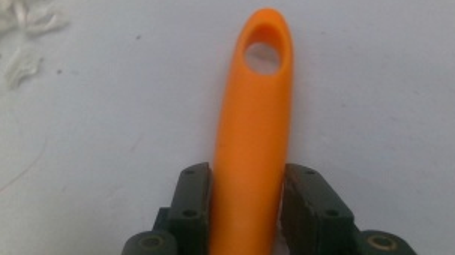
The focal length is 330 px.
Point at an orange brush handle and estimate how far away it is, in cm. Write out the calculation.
Position in the image: (253, 131)
Opposite edges: (213, 176), (279, 190)
Apparent span = sqrt((279 - 213)^2 + (190 - 176)^2) = 67 px
Actual span: about 1.9 cm
Distance from the camera = focal length * actual span / apparent span = 330 * 1.9 / 67 = 9.4 cm
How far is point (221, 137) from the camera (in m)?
0.096
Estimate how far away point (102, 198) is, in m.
0.115
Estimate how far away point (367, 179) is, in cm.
11.9
